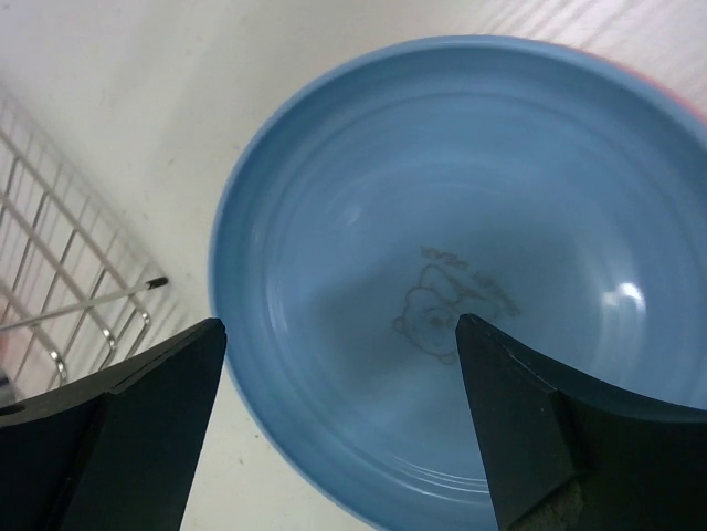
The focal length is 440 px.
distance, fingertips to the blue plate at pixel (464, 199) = 6 centimeters
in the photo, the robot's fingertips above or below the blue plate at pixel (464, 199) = below
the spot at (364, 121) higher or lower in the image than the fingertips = higher
